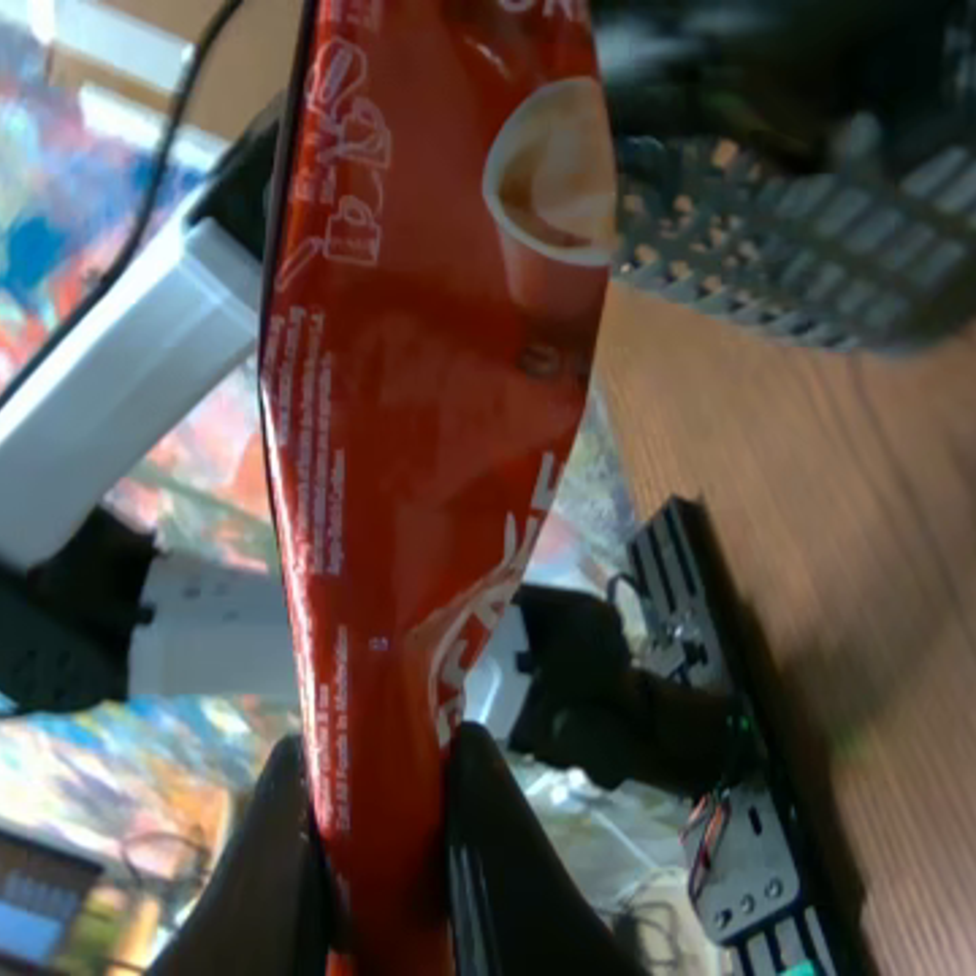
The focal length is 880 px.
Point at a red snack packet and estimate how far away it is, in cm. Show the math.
Position in the image: (437, 269)
Edges: (269, 469), (550, 496)
Apparent size = √((550 - 269)² + (496 - 469)²) = 282 px
Physical size ≈ 2.7 cm
Distance from the camera = focal length · physical size / apparent size = 880 · 2.7 / 282 = 8.4 cm
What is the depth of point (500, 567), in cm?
8.3
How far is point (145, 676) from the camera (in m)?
0.408
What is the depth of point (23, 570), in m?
0.380
